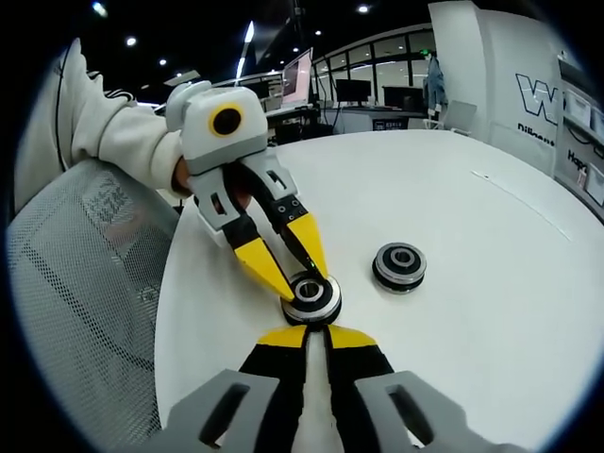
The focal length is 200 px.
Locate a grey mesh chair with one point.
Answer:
(103, 254)

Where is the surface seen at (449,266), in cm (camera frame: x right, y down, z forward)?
(12.9, 3.2, 15.2)

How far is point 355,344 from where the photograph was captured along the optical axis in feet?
0.277

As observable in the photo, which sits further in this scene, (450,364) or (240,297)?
(240,297)

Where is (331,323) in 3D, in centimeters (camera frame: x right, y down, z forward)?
(1.4, 6.2, 12.6)

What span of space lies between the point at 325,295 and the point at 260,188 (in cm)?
10.0

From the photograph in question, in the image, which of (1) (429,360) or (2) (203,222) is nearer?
(1) (429,360)

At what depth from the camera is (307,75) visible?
0.579 meters

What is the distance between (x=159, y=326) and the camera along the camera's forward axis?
13.1 cm

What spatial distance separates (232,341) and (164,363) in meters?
0.069

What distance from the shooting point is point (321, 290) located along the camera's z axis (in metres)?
0.130

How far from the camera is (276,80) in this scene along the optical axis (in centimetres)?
430.9

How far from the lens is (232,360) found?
11.1 centimetres

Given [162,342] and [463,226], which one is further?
[463,226]

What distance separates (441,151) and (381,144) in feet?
0.586

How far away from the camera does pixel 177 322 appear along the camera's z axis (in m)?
0.136

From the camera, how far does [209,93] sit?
0.379ft

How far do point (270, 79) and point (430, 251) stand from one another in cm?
599.9
